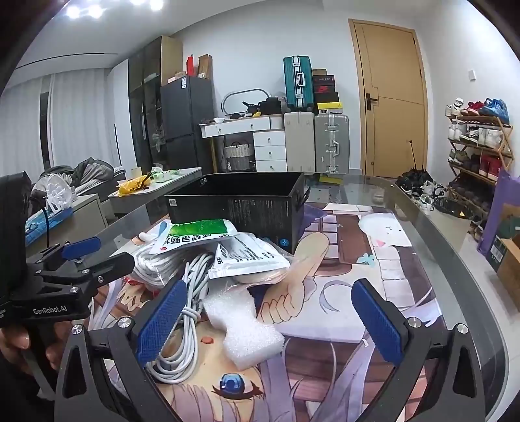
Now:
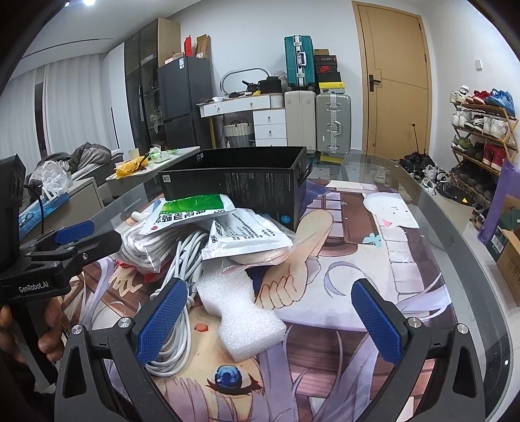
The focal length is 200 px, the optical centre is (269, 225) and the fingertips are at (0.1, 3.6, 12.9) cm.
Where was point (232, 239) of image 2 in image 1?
[235, 260]
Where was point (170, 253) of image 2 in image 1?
[178, 272]
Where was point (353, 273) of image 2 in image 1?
[347, 291]
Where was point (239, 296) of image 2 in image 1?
[242, 312]
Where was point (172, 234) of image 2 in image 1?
[180, 255]
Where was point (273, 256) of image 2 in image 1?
[273, 276]
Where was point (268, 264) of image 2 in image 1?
[268, 283]
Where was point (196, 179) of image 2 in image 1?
[201, 204]
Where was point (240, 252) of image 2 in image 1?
[243, 272]
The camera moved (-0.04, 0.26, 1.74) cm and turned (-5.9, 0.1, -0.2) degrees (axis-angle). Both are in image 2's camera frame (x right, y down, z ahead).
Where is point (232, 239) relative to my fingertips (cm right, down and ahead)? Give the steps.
Same point in image 1: (235, 260)
Lens distortion: small
Corrected for the turn = (235, 260) rotated by (5.9, -0.1, 0.2) degrees = (235, 239)
Disparity in x = 235 - 232 = 3 px, too small to triangulate
Depth by eye ≈ 13.4 cm
Right of the camera = (x - centre x) × depth / focal length = (232 - 269) × 13.4 / 200 = -2.5 cm
Down from the camera = (y - centre y) × depth / focal length = (239 - 225) × 13.4 / 200 = 0.9 cm
From the fingertips = (right, down, depth) - fingertips = (-2.5, 0.9, 13.4) - (0.1, 3.6, 12.9) = (-2.6, -2.7, 0.5) cm
Between the fingers? no
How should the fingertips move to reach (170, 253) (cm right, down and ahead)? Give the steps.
Same point in image 1: (178, 272)
Lens distortion: small
Corrected for the turn = (178, 272) rotated by (5.9, -0.1, 0.2) degrees = (179, 250)
Disparity in x = 179 - 170 = 9 px, too small to triangulate
Depth by eye ≈ 15.3 cm
Right of the camera ≈ -8.4 cm
Down from the camera ≈ 2.4 cm
From the fingertips = (right, down, depth) - fingertips = (-8.4, 2.4, 15.3) - (0.1, 3.6, 12.9) = (-8.5, -1.2, 2.4) cm
Between the fingers? no
